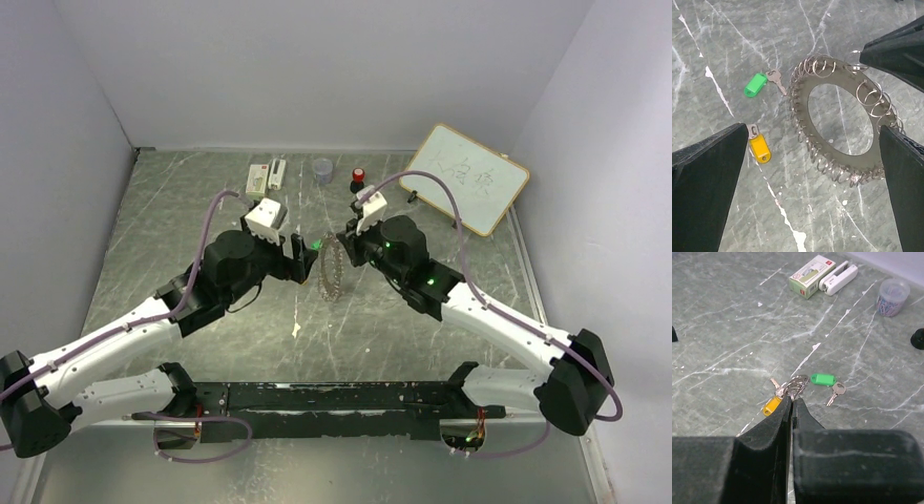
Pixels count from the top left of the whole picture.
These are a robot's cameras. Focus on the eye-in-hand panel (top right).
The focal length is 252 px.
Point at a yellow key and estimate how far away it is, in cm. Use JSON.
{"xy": [759, 148], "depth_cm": 37.5}
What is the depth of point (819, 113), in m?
0.42
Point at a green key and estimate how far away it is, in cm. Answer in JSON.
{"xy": [755, 84], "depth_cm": 41.4}
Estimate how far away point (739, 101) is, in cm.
40.2
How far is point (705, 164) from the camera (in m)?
0.10
